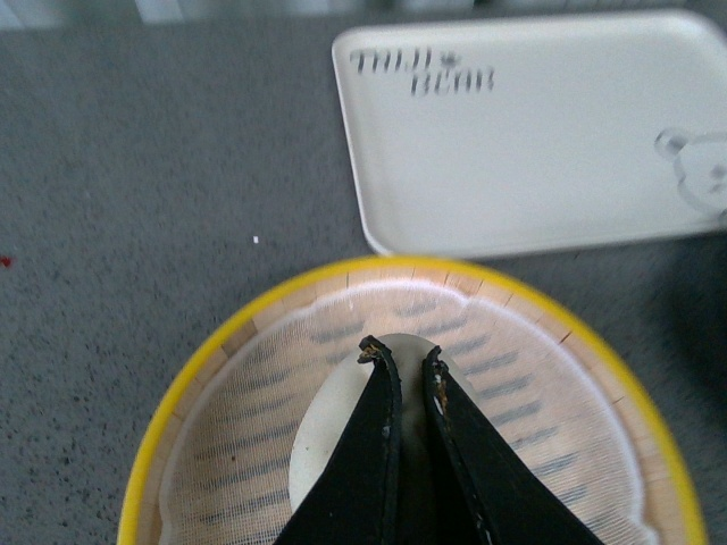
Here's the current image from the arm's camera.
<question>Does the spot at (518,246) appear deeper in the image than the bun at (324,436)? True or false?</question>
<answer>True</answer>
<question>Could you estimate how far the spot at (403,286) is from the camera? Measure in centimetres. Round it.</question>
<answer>24 centimetres, roughly.</answer>
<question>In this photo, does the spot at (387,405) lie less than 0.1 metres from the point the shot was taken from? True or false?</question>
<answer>True</answer>
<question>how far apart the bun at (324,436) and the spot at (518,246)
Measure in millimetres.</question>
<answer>Just about 243 millimetres.</answer>
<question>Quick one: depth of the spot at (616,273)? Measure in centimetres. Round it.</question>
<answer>Roughly 31 centimetres from the viewpoint.</answer>
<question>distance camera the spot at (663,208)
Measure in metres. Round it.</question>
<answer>Looks like 0.34 metres.</answer>
